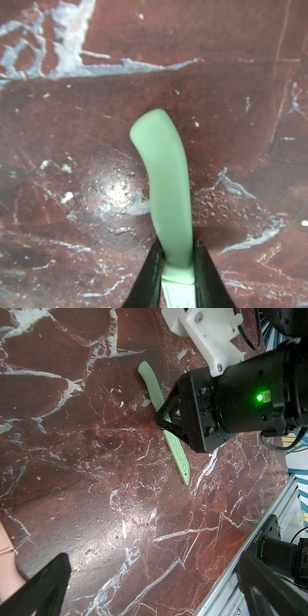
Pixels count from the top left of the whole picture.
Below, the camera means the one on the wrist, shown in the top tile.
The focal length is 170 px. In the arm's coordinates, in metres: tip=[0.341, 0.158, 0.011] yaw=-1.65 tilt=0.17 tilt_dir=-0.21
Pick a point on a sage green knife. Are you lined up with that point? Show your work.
Sage green knife: at (166, 173)
Spot straight below the gripper: (178, 249)
Gap right in the picture ≈ -0.006 m
Gap up in the picture ≈ 0.045 m
Picture right, in the arm's axes = (cos(yaw), sin(yaw)) = (cos(-1.65), sin(-1.65)) = (-0.079, -0.997)
Picture up, in the arm's axes = (-sin(yaw), cos(yaw)) = (0.997, -0.079)
Move = gap right · picture right + gap up · picture up = -0.006 · (-0.079, -0.997) + 0.045 · (0.997, -0.079) = (0.045, 0.002) m
New position = tip + move = (0.341, 0.158) + (0.045, 0.002) = (0.386, 0.160) m
Length of the move = √(0.045² + 0.002²) = 0.045 m
Lined up (within 0.02 m)? 0.045 ≥ 0.02, so no
